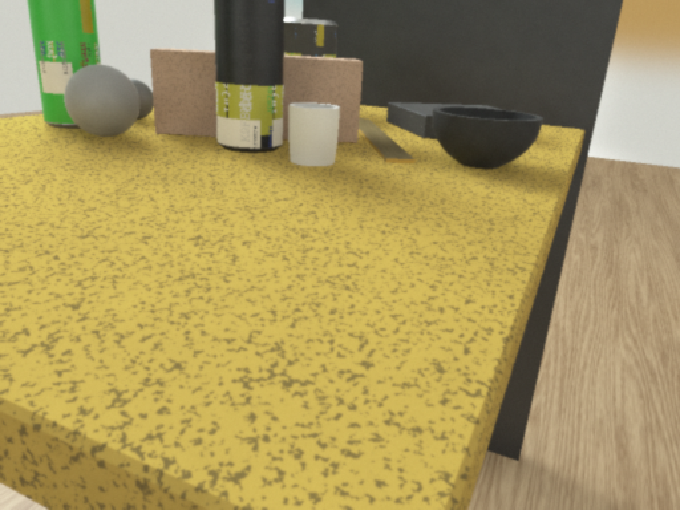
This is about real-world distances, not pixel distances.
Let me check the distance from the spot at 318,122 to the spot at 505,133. ~135 mm
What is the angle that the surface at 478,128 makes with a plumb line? ~6°
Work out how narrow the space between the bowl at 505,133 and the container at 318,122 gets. ~75 mm
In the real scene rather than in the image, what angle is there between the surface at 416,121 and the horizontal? ~89°
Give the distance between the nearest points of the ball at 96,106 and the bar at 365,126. ~202 mm
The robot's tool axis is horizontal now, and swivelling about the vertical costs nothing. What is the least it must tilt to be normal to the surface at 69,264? ~90°
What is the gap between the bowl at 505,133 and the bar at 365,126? ~23 mm
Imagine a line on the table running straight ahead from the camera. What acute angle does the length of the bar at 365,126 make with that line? ~8°
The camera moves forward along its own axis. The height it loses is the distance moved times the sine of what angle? ~22°
